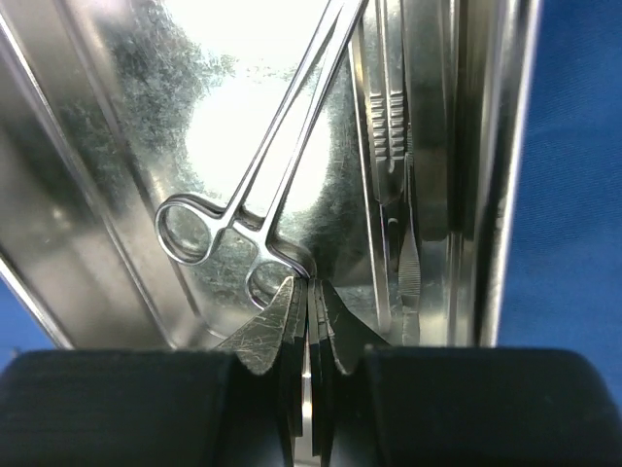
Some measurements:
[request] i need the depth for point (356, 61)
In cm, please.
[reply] about 10.7 cm
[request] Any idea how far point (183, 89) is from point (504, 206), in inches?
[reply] about 3.9 in
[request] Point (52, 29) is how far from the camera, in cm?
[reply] about 12.2 cm
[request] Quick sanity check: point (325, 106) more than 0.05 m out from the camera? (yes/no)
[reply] yes
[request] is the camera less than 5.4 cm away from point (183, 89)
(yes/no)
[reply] no
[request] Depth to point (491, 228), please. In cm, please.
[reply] about 8.5 cm
